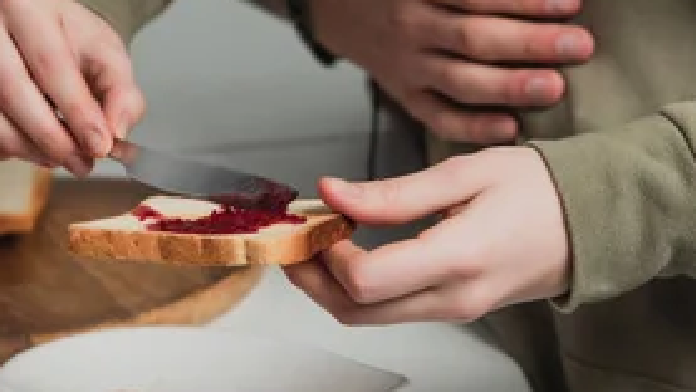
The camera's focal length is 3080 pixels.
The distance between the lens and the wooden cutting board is 5 feet.
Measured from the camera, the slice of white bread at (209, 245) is 4 feet away.
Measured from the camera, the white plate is 5 feet away.
